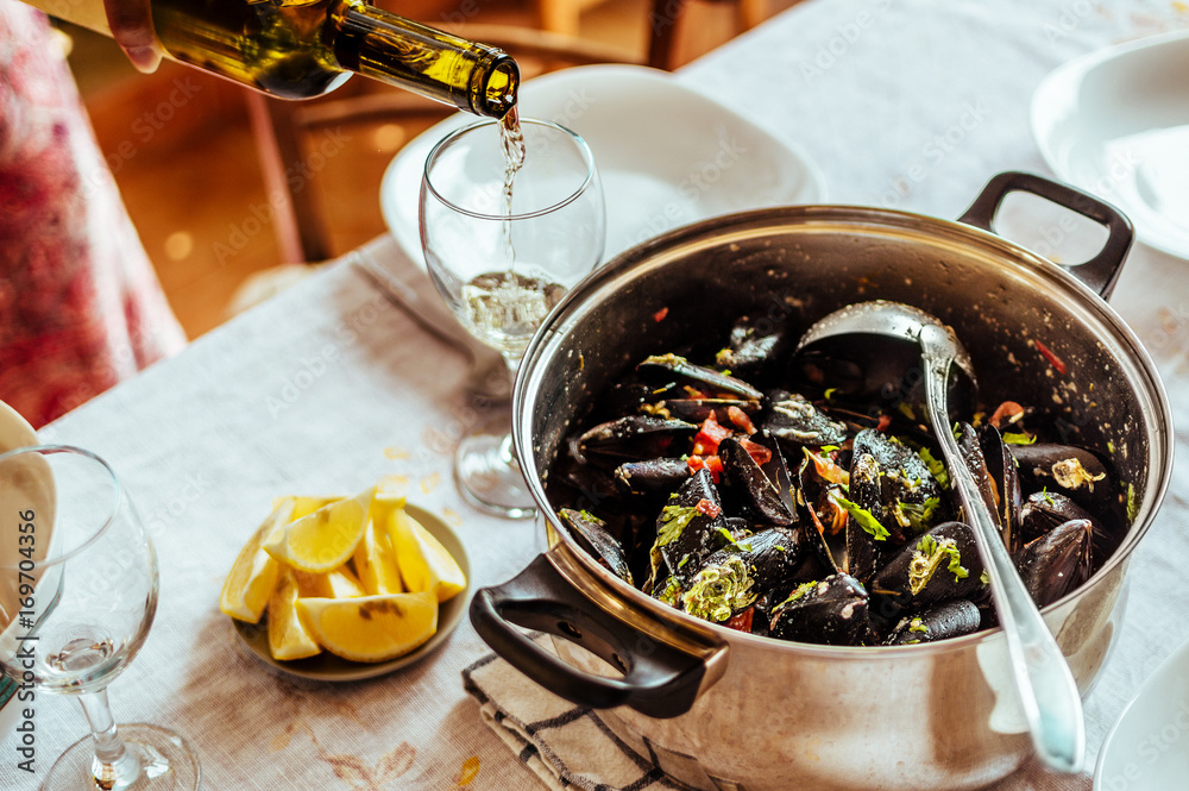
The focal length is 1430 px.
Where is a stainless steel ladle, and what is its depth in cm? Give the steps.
Position in the image: (1007, 585)
Edge pixels: (879, 300), (1079, 767)
Size in pixels = √((1079 − 879)² + (767 − 300)²) = 508 px
Real size ≈ 17.7 cm
Depth = focal length × real size / size in pixels = 1430 × 17.7 / 508 = 49.8 cm
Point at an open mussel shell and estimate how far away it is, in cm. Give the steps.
Position in the image: (689, 531)
Edge pixels: (654, 594), (709, 474)
Size in pixels = √((709 − 654)² + (594 − 474)²) = 132 px
Real size ≈ 5.3 cm
Depth = focal length × real size / size in pixels = 1430 × 5.3 / 132 = 57.4 cm
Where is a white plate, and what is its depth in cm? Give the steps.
Position in the image: (634, 155)
Edge pixels: (391, 162), (812, 162)
Size in pixels = 812 − 391 = 421 px
Real size ≈ 25.9 cm
Depth = focal length × real size / size in pixels = 1430 × 25.9 / 421 = 88.0 cm
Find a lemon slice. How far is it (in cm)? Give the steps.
Position in the image: (371, 625)
Edge pixels: (304, 625), (436, 623)
Size in pixels = √((436 − 304)² + (625 − 623)²) = 132 px
Real size ≈ 5.6 cm
Depth = focal length × real size / size in pixels = 1430 × 5.6 / 132 = 60.7 cm
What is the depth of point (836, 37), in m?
0.99
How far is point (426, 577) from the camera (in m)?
0.63
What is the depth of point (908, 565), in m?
0.56
